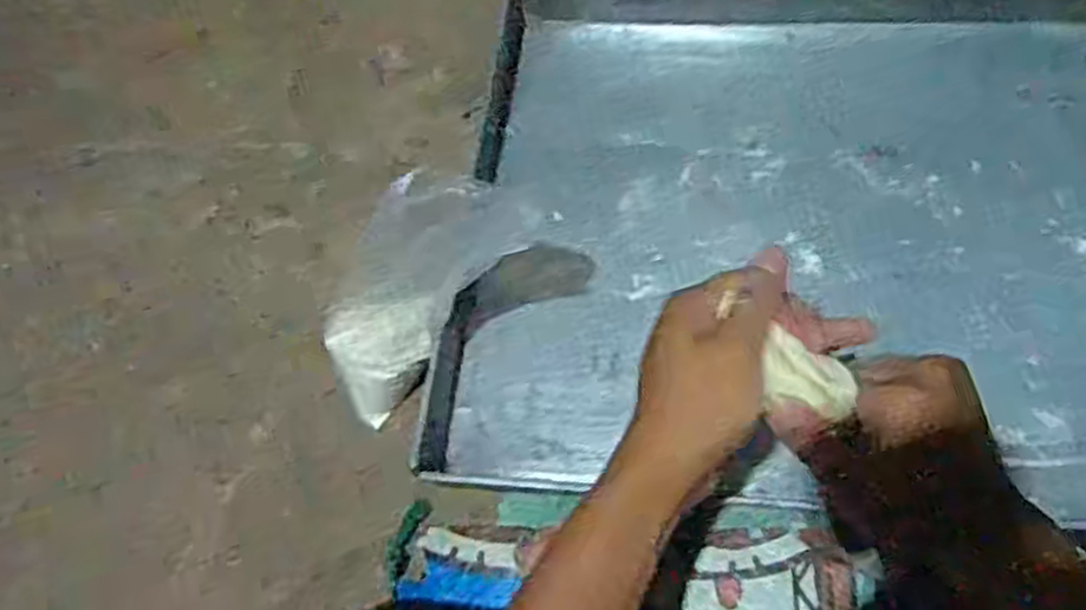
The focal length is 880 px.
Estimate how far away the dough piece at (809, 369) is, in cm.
42.2
